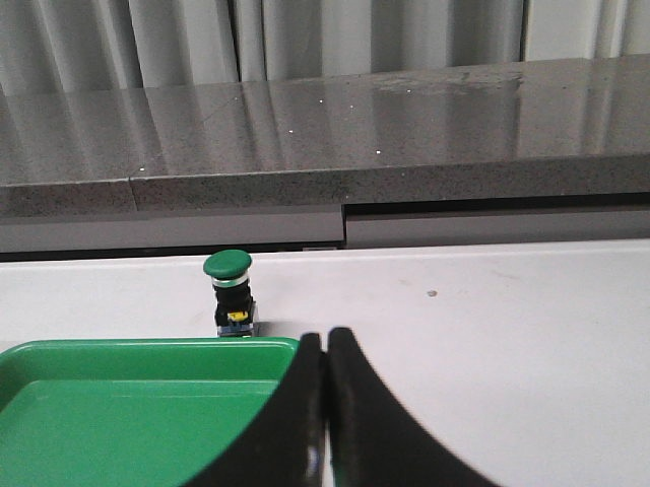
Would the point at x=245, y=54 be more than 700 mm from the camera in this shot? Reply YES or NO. YES
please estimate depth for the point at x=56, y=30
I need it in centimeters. It's 111.5 cm away.
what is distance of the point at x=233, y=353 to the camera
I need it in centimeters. Roughly 38.0 cm from the viewpoint.
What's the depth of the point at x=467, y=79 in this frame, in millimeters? It's 912 mm away.
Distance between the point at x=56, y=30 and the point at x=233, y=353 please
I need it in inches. About 41.2 in, straight-line.
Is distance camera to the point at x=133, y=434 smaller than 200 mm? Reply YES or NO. NO
